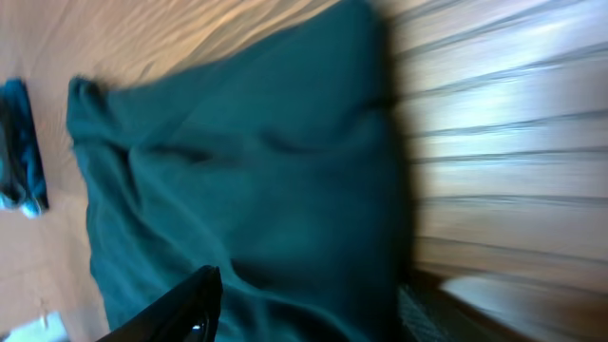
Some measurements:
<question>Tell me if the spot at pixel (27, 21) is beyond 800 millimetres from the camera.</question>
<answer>No</answer>
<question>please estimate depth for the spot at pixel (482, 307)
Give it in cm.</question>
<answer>8 centimetres</answer>
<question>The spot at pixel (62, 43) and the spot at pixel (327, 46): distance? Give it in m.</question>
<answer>0.39 metres</answer>
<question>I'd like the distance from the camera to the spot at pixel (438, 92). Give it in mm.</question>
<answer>80 millimetres</answer>
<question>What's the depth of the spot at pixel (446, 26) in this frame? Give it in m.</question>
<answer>0.08 metres</answer>
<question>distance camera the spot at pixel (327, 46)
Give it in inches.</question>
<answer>4 inches</answer>
